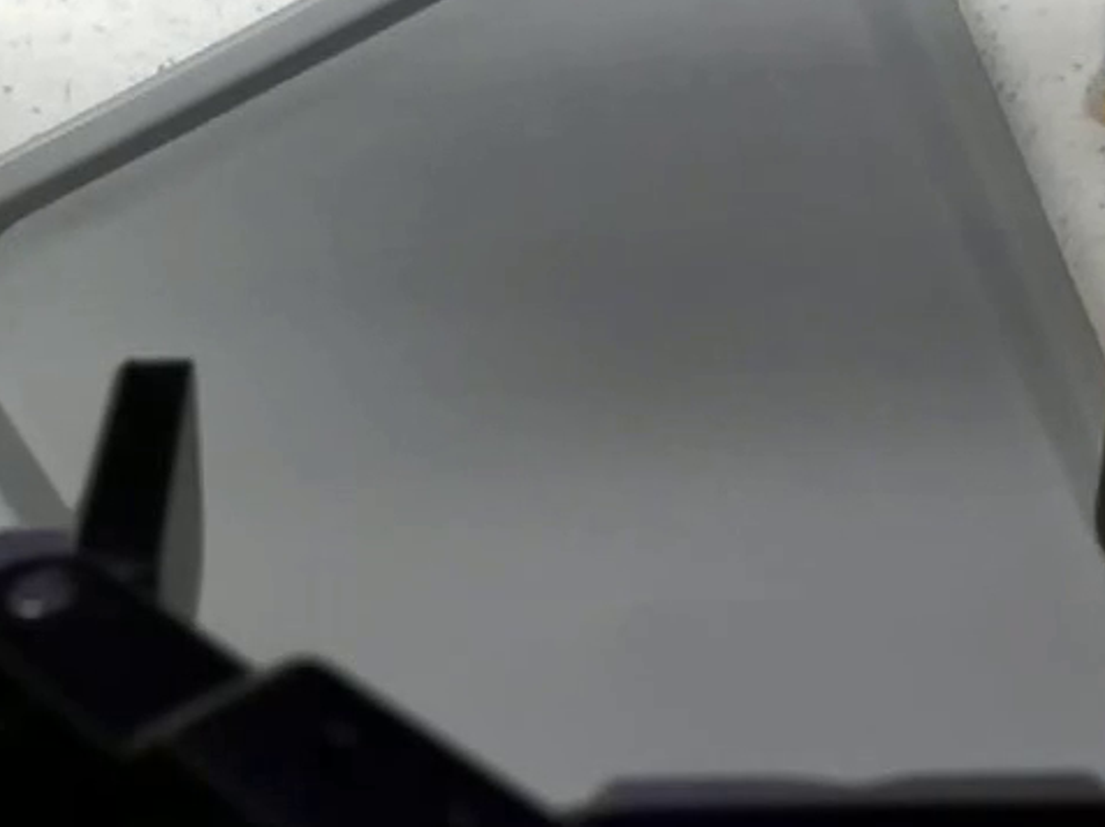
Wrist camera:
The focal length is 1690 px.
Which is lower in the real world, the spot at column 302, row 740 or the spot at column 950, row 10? the spot at column 950, row 10
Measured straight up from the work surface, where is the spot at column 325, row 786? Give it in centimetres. 38.2 centimetres
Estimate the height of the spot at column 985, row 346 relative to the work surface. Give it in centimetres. 0.0 centimetres
